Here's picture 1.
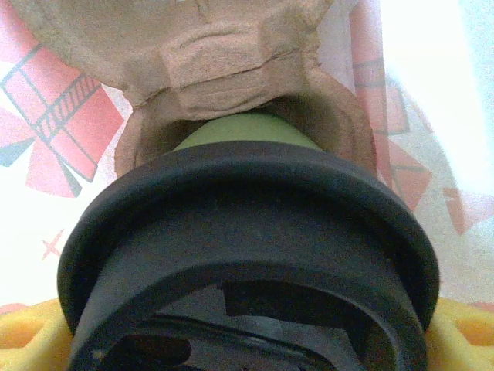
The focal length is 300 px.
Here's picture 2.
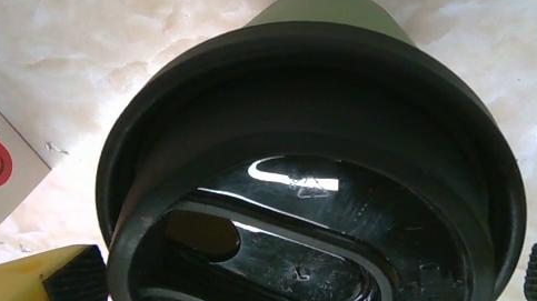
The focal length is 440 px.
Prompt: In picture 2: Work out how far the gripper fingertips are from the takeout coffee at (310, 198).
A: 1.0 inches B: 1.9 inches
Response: A

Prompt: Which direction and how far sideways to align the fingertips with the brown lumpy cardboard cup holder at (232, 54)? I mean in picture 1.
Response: Left 0.2 inches.

